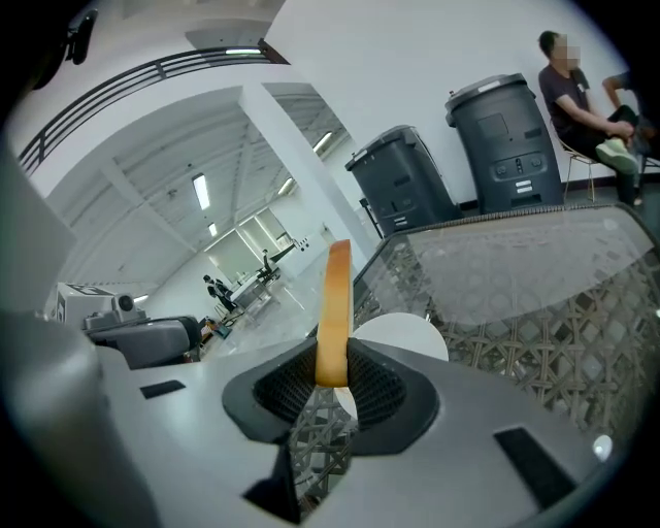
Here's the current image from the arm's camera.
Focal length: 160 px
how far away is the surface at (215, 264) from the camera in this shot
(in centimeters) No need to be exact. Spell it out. four hundred sixty-four centimetres
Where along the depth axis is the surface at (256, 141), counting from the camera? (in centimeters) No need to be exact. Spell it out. two hundred eight centimetres
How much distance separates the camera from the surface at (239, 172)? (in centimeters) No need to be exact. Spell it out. two hundred eighty-one centimetres
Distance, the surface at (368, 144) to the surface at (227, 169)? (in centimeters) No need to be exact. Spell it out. two hundred ninety-two centimetres
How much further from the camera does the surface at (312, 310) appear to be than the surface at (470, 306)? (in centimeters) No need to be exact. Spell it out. two hundred twenty centimetres
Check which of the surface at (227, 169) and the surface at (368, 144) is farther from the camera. the surface at (227, 169)
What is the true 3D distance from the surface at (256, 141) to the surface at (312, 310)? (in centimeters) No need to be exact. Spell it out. two hundred ninety-seven centimetres
